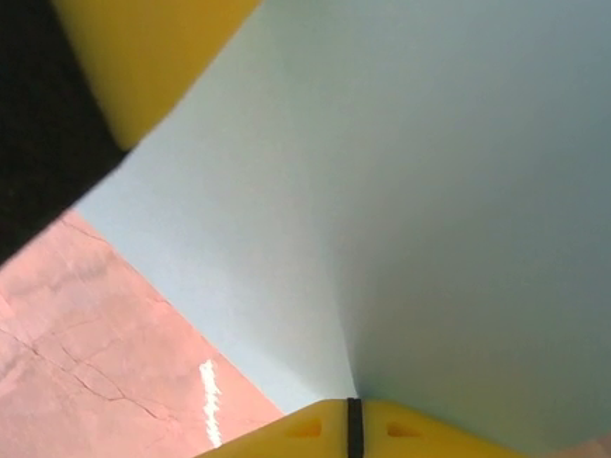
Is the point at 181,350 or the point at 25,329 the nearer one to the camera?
the point at 181,350

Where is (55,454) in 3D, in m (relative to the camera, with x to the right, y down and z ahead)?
(-0.088, 0.080, 0.202)

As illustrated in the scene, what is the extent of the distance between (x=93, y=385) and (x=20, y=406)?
0.063 metres

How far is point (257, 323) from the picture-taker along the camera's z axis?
10.3 cm

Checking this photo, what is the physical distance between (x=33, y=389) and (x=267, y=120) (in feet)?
0.495

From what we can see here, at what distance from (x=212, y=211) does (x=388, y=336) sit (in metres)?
0.037

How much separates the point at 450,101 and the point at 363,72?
1.2 cm

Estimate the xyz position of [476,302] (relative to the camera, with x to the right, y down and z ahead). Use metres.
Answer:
(0.023, 0.010, 0.074)

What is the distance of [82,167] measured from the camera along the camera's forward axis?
4.1 cm

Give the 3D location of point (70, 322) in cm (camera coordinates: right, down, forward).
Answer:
(-6.1, 2.4, 14.8)

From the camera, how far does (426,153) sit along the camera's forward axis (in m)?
0.069

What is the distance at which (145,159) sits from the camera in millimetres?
102

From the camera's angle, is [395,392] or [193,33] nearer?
[193,33]

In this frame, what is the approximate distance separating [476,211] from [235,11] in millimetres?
38

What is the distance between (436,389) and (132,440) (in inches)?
4.19

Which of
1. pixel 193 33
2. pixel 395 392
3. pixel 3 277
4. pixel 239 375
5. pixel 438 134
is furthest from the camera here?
pixel 3 277

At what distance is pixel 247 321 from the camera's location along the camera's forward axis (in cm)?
10.4

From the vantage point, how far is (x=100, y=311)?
0.136m

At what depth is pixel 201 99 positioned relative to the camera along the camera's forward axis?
0.087 meters

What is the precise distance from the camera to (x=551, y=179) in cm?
6.1

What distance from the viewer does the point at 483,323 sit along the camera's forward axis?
0.244 feet

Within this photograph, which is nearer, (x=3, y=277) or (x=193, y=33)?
(x=193, y=33)

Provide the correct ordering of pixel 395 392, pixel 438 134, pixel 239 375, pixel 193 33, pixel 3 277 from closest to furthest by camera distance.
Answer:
pixel 193 33 → pixel 438 134 → pixel 395 392 → pixel 239 375 → pixel 3 277
